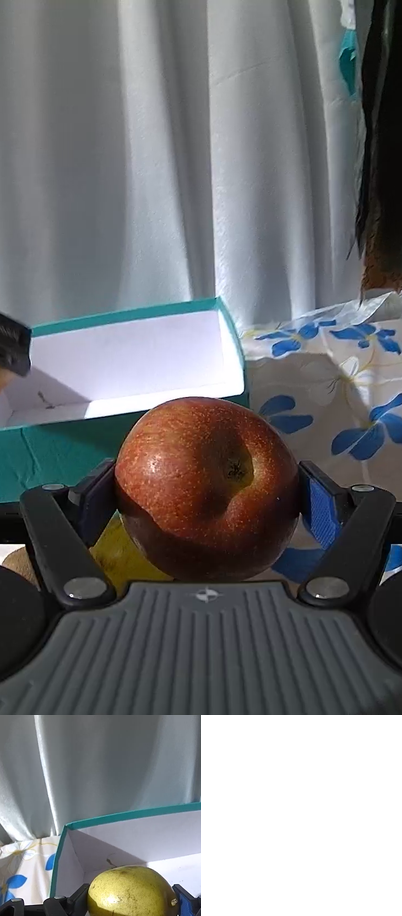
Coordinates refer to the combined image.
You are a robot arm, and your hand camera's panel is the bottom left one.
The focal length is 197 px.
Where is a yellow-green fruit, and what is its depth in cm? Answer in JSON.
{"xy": [133, 902], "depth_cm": 10.6}
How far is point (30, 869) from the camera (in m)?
0.35
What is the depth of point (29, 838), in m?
0.41
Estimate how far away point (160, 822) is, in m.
0.28
